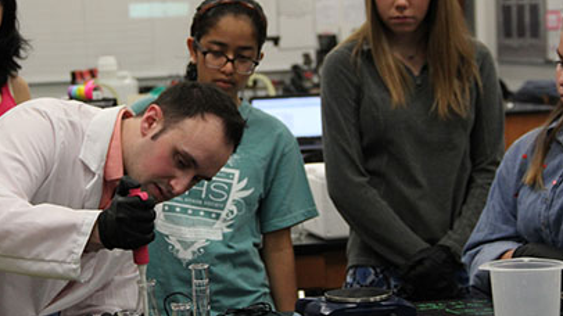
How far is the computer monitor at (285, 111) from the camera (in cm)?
435.9
